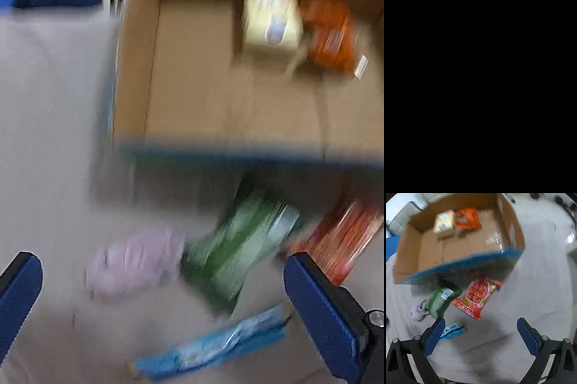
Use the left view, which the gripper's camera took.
- Measure the width of the pink cloth at (133, 268) from the image. A rough figure will do.
- Best guess: 6 cm.
